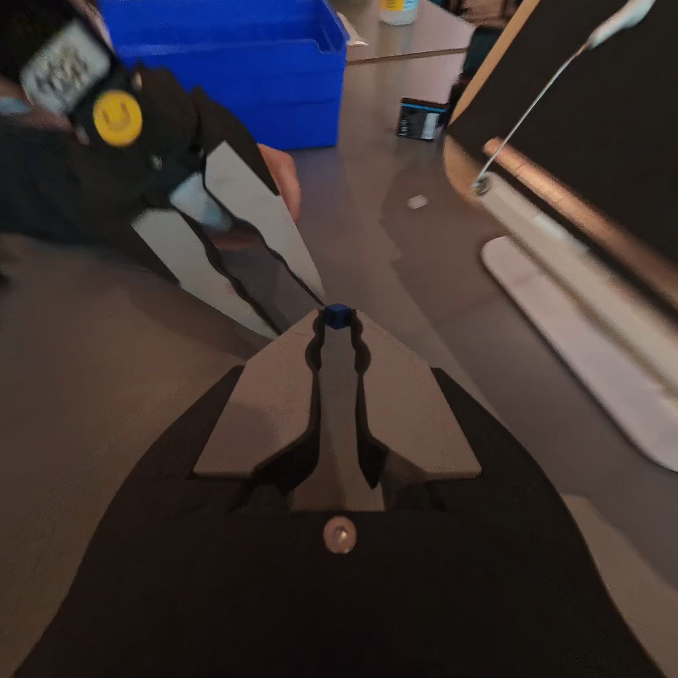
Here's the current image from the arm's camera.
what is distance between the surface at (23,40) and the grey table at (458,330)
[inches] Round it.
11 in.
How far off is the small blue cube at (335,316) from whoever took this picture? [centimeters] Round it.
14 cm.
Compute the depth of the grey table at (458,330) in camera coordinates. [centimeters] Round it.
24 cm.
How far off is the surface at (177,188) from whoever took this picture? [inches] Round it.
7 in.
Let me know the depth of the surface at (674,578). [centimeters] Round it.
16 cm.
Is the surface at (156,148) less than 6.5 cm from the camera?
No.
